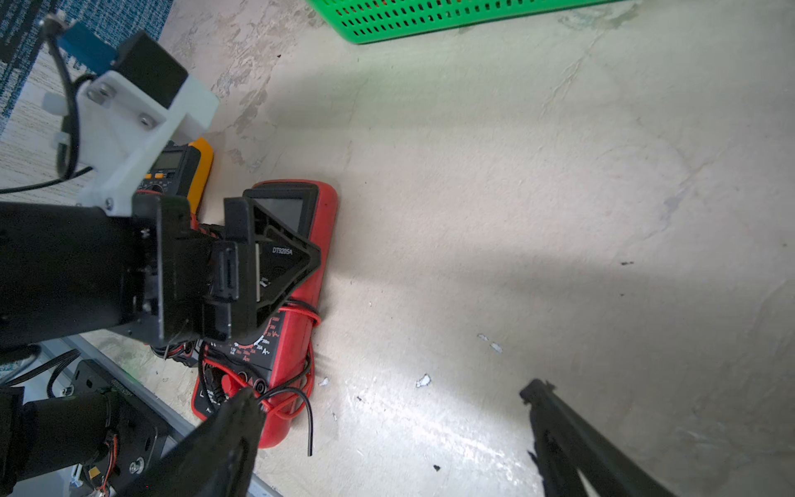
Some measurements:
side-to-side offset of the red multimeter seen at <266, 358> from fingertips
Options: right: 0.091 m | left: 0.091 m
left: 0.091 m
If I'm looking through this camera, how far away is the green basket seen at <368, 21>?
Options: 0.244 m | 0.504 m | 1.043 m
0.244 m
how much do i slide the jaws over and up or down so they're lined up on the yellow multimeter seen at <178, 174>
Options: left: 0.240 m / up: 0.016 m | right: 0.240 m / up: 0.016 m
left: 0.240 m / up: 0.016 m
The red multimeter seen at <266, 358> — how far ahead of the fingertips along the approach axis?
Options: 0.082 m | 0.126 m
0.082 m
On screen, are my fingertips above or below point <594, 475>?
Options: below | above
above
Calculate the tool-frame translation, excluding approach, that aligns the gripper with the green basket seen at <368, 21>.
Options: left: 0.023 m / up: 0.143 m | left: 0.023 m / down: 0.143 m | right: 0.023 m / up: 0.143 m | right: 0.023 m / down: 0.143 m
left: 0.023 m / up: 0.143 m
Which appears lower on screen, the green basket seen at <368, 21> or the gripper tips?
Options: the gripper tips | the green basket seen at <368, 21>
the gripper tips
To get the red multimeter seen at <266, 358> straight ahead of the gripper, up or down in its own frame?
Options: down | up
down
